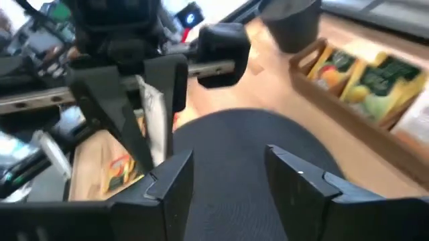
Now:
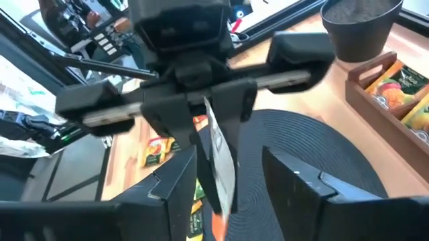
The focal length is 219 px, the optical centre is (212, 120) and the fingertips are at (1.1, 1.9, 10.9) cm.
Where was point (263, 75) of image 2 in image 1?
[194, 63]
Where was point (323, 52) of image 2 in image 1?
[240, 38]
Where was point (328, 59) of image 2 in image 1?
[245, 44]
